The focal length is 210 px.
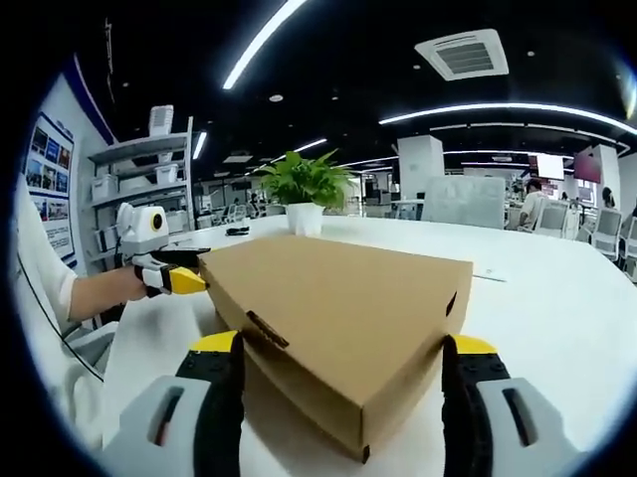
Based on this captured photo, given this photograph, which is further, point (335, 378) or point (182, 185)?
point (182, 185)

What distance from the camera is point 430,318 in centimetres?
9.0

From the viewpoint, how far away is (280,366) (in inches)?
3.51

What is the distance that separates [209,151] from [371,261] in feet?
18.70

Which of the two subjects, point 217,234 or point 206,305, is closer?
point 206,305

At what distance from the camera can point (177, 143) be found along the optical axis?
66.78 inches

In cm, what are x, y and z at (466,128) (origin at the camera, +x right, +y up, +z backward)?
(317.3, 273.2, -373.7)

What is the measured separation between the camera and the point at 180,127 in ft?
8.99

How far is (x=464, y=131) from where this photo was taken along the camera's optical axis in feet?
12.86

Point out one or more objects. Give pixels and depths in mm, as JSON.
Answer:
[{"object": "shoe box", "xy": [338, 288], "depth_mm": 130}, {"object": "plant", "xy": [304, 189], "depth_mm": 720}]

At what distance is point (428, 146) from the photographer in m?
4.45

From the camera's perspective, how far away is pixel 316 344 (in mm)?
82

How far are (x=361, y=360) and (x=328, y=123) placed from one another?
4680 mm

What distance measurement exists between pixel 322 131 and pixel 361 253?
494.7 centimetres

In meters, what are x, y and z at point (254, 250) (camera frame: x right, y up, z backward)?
(-0.093, -0.010, -0.232)

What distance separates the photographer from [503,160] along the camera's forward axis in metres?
4.10

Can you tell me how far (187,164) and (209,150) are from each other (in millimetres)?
3400

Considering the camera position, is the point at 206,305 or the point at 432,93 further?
the point at 432,93
